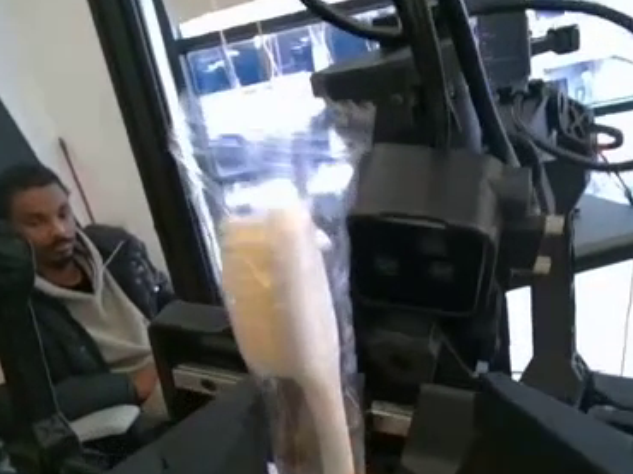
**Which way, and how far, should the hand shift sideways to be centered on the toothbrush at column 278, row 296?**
Left 19 millimeters

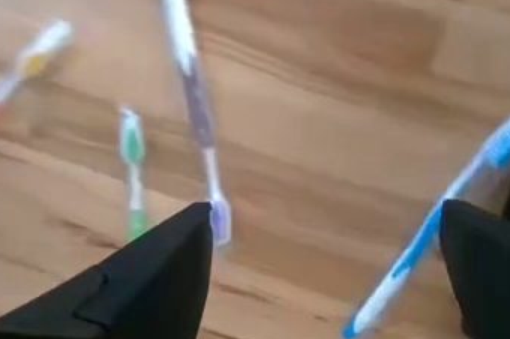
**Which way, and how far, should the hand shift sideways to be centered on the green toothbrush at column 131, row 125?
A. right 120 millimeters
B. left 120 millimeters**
B

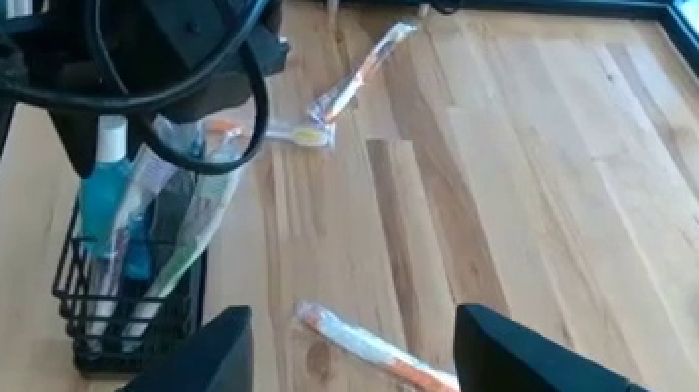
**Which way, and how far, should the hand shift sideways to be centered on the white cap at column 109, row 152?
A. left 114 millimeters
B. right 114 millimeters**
A

